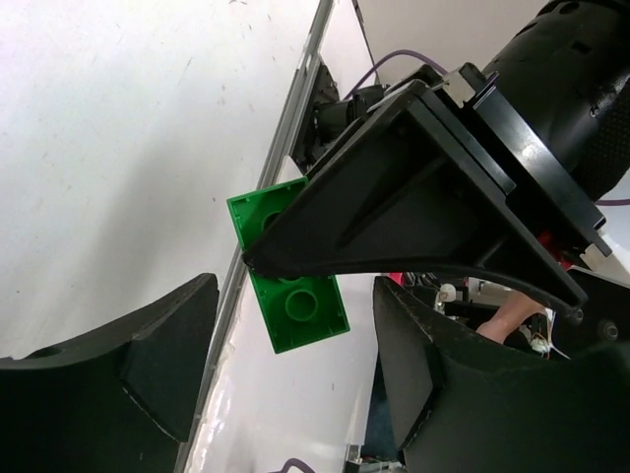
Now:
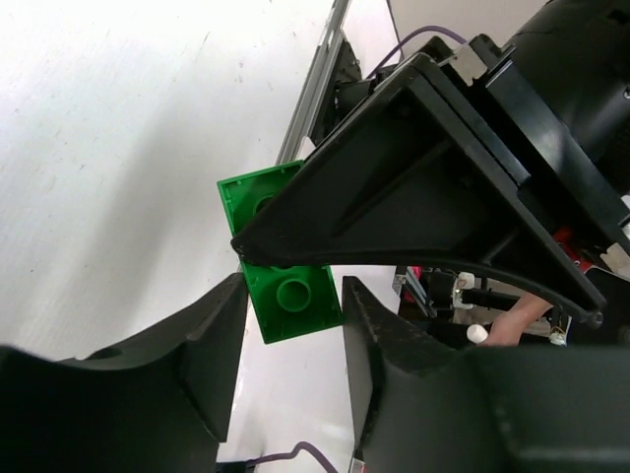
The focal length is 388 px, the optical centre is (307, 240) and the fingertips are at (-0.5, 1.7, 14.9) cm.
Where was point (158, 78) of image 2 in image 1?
[144, 101]
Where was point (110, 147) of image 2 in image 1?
[97, 168]
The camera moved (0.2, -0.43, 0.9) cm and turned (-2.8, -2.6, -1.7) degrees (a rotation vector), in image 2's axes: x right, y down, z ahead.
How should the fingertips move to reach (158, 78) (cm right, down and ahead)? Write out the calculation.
Match in image 1: (144, 101)
Lens distortion: small
Without the rotation = (144, 101) rotated by (2.8, 2.6, 1.7) degrees = (166, 77)
Disparity in x = 166 − 158 = 8 px, too small to triangulate
Depth by eye ≈ 32.5 cm
Right of the camera ≈ -12.6 cm
Down from the camera ≈ -13.7 cm
From the fingertips = (right, down, depth) − fingertips = (-12.6, -13.7, 32.5) − (-0.5, 1.7, 14.9) = (-12.1, -15.4, 17.6) cm
Would the fingertips close on that exact spot? no
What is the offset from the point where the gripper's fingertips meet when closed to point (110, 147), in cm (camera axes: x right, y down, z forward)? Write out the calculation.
Match in image 1: (97, 168)
Lens distortion: small, but the parallax is too slight for a reliable depth
Depth by eye ≈ 29.3 cm
Right of the camera = (x − centre x) × depth ÷ focal length = (110 − 307) × 29.3 ÷ 388 = -14.9 cm
Down from the camera = (y − centre y) × depth ÷ focal length = (147 − 240) × 29.3 ÷ 388 = -7.0 cm
From the fingertips = (right, down, depth) − fingertips = (-14.9, -7.0, 29.3) − (-0.5, 1.7, 14.9) = (-14.4, -8.7, 14.4) cm
Would the fingertips close on that exact spot? no
